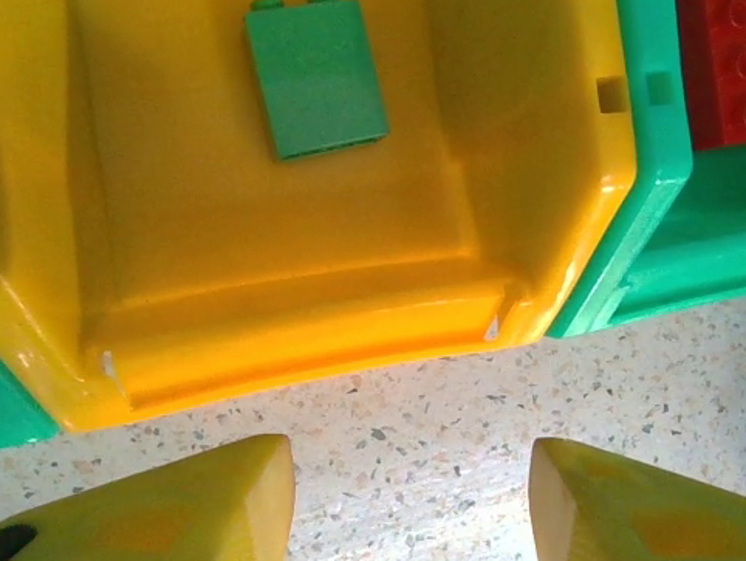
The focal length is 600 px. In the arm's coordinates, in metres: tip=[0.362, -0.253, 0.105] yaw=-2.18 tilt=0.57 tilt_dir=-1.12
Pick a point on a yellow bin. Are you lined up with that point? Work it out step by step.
Yellow bin: pixel (279, 327)
Where the gripper would land: (339, 390)
Error right in the image ≈ -0.016 m
Error up in the image ≈ 0.017 m
Image right, in the arm's axes = (cos(yaw), sin(yaw)) = (cos(-2.18), sin(-2.18)) = (-0.572, -0.820)
Image up, in the arm's axes = (-sin(yaw), cos(yaw)) = (0.820, -0.572)
Move = error right × image right + error up × image up = -0.016 × (-0.572, -0.820) + 0.017 × (0.820, -0.572) = (0.023, 0.003) m
Target = tip + move = (0.362, -0.253) + (0.023, 0.003) = (0.385, -0.250) m
Length of the move = √(0.023² + 0.003²) = 0.023 m
Lined up (within 0.02 m)? 0.023 ≥ 0.02, so no
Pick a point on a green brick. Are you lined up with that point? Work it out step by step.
Green brick: pixel (316, 78)
Where the gripper would land: (339, 390)
Error right in the image ≈ -0.004 m
Error up in the image ≈ 0.081 m
Image right, in the arm's axes = (cos(yaw), sin(yaw)) = (cos(-2.18), sin(-2.18)) = (-0.572, -0.820)
Image up, in the arm's axes = (-sin(yaw), cos(yaw)) = (0.820, -0.572)
Move = error right × image right + error up × image up = -0.004 × (-0.572, -0.820) + 0.081 × (0.820, -0.572) = (0.069, -0.043) m
Target = tip + move = (0.362, -0.253) + (0.069, -0.043) = (0.431, -0.296) m
Length of the move = √(0.069² + (-0.043)²) = 0.081 m
Lined up (within 0.02 m)? 0.081 ≥ 0.02, so no
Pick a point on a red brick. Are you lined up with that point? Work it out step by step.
Red brick: pixel (737, 44)
Where the gripper would land: (339, 390)
Error right in the image ≈ 0.130 m
Error up in the image ≈ 0.102 m
Image right, in the arm's axes = (cos(yaw), sin(yaw)) = (cos(-2.18), sin(-2.18)) = (-0.572, -0.820)
Image up, in the arm's axes = (-sin(yaw), cos(yaw)) = (0.820, -0.572)
Move = error right × image right + error up × image up = 0.130 × (-0.572, -0.820) + 0.102 × (0.820, -0.572) = (0.009, -0.165) m
Target = tip + move = (0.362, -0.253) + (0.009, -0.165) = (0.371, -0.418) m
Length of the move = √(0.009² + (-0.165)²) = 0.165 m
Lined up (within 0.02 m)? 0.165 ≥ 0.02, so no
